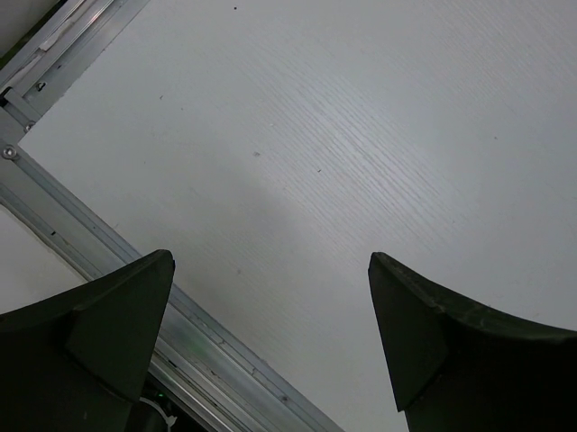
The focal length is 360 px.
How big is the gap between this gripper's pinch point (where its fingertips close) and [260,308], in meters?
0.178

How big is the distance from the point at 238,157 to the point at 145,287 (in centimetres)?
20.0

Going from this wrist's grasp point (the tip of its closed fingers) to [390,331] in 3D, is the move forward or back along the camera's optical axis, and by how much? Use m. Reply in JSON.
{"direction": "back", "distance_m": 0.030}

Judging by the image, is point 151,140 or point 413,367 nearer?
point 413,367

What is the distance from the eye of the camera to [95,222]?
1.006 feet

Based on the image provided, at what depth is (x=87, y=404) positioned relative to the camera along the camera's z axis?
0.290ft

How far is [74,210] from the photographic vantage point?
30.7 centimetres

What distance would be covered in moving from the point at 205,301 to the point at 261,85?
0.196 m

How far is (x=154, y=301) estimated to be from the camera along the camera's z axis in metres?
0.132

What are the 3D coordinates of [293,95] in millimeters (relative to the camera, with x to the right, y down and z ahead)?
(10, -108, 307)

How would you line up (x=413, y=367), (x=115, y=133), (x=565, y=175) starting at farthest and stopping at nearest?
(x=565, y=175)
(x=115, y=133)
(x=413, y=367)

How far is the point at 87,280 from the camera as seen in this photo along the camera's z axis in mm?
305

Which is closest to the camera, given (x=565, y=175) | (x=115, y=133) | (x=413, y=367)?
(x=413, y=367)

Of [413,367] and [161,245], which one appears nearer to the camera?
[413,367]

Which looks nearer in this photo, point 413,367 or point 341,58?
point 413,367

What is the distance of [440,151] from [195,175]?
0.720 ft

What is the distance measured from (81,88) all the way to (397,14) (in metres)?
0.280

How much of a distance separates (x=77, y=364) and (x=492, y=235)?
34.3 cm

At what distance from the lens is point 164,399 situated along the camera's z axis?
31.2 cm

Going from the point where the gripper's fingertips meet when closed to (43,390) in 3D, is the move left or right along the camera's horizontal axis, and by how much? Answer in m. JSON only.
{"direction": "left", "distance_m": 0.044}

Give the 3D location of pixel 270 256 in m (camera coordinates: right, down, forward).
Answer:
(-0.010, 0.033, 0.314)

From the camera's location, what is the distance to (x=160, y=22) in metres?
0.298

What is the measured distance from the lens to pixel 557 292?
331mm

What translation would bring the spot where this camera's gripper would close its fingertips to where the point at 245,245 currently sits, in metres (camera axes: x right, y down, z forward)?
(-0.026, 0.006, 0.162)

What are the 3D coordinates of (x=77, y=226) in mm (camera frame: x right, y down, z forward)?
(-179, 6, 308)

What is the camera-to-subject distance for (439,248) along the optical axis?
0.322 m

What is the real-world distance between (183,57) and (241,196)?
0.129 m
